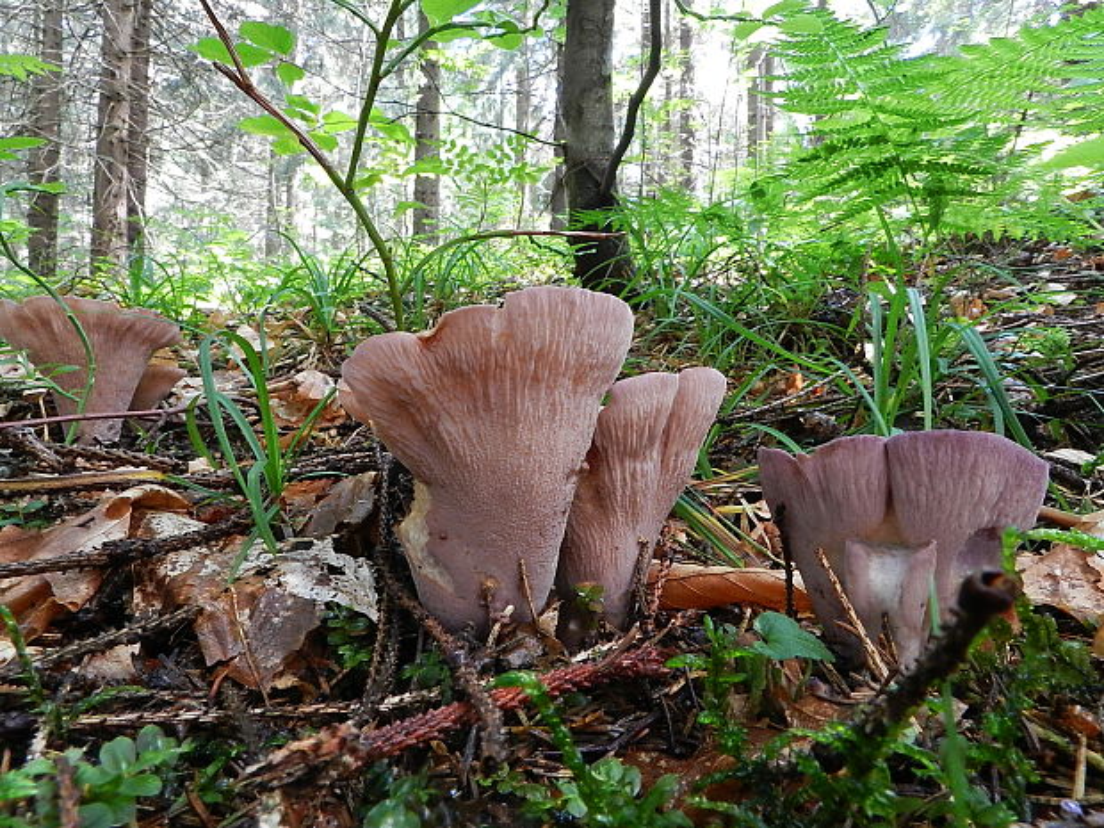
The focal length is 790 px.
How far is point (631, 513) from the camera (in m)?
0.227
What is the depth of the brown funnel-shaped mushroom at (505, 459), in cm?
20.4
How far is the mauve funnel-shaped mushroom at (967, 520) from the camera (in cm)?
18.8
